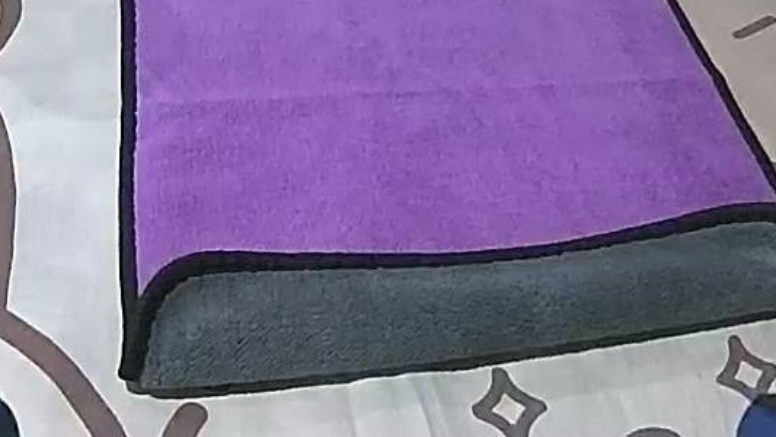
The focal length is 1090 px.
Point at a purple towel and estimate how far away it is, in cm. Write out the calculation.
Location: (449, 108)
Endpoints: (124, 145), (728, 97)
Apparent size = √((728 − 124)² + (145 − 97)²) = 606 px
Physical size ≈ 29.6 cm
Distance from the camera = focal length × physical size ÷ apparent size = 1090 × 29.6 ÷ 606 = 53.2 cm
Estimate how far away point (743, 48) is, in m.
0.569
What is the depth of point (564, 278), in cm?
42.7
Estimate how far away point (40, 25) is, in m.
0.535
